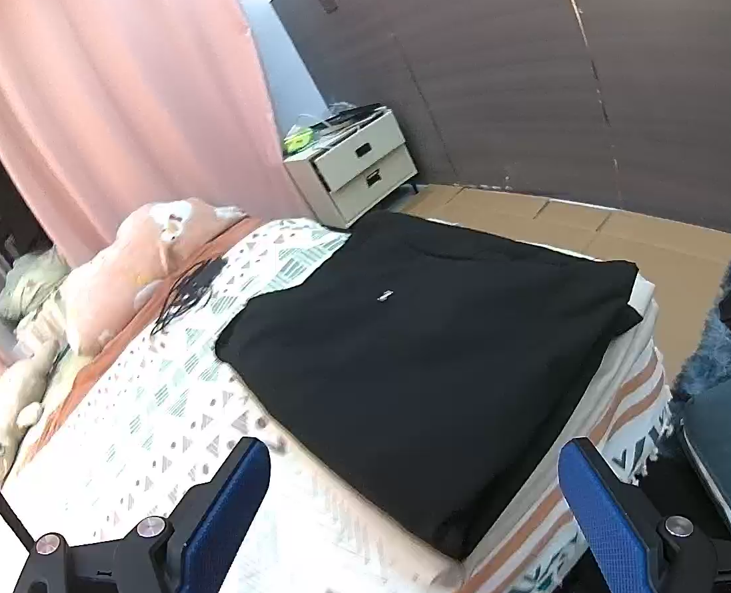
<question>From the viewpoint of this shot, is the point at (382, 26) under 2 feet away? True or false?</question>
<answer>False.</answer>
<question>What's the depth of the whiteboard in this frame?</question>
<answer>I can't answer that: there isn't a whiteboard in the photo.</answer>
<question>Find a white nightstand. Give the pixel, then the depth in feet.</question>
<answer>(354, 169), 5.5 feet</answer>
